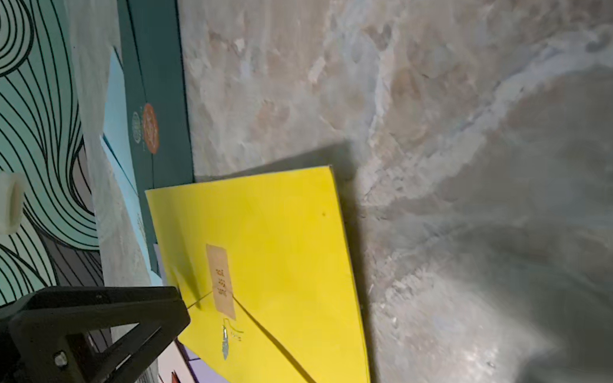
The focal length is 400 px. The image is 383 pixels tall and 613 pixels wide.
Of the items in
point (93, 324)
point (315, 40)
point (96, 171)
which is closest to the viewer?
point (315, 40)

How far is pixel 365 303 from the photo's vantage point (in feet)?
0.413

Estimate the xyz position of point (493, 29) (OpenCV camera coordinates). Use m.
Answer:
(0.039, -0.031, 0.082)

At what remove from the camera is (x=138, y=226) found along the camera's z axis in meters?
0.359

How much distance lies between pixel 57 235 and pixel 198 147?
1.494 ft

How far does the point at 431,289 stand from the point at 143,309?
20.1 centimetres

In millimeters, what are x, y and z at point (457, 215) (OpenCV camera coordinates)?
(37, 6, 93)

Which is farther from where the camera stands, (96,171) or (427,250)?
(96,171)

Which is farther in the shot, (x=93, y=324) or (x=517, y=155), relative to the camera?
(x=93, y=324)

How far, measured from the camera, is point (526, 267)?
8.0cm

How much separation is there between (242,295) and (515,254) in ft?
0.477

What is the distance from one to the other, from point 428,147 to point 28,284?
0.638 metres

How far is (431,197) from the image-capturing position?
0.324ft

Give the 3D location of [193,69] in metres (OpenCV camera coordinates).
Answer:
(-0.056, -0.057, 0.218)

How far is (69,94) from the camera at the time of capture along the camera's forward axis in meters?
0.547

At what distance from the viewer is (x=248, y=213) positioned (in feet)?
0.599

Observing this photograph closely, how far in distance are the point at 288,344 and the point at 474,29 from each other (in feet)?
0.437

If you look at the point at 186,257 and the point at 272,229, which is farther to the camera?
the point at 186,257

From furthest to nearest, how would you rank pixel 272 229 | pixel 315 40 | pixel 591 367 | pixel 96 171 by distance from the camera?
pixel 96 171, pixel 272 229, pixel 315 40, pixel 591 367

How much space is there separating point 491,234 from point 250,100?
118 mm

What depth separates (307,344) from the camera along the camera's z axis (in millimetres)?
156

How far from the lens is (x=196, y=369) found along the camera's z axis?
0.928ft

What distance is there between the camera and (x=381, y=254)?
115mm
